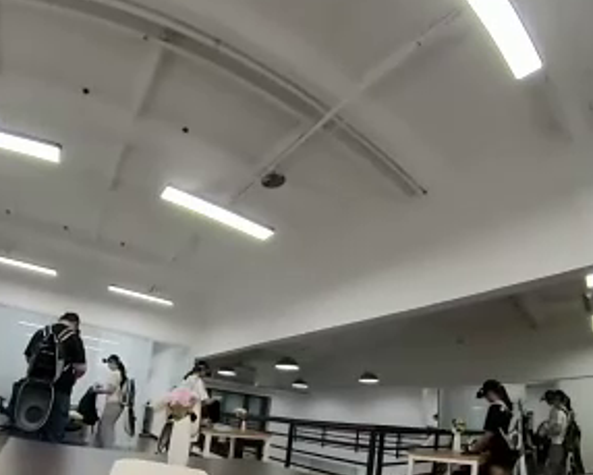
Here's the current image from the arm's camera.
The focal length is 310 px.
Out of the spot at [177, 320] and the spot at [168, 225], which one is the farther away? the spot at [177, 320]
What is the depth separation between the spot at [98, 63] and the spot at [193, 231], the farther of the two? about 253 centimeters
What's the depth to the spot at [9, 121]? about 279 centimeters
What's the distance to the spot at [69, 84] from the camera position? about 264 centimeters
Tell me how far into the scene the spot at [413, 106] sits, measured from the camera. about 298 centimeters
Please give distance of the spot at [168, 225] from the spot at [177, 320]. about 249 centimeters
Could you tell me how far apart the spot at [413, 106] and the spot at [69, 84] really are? about 322 centimeters
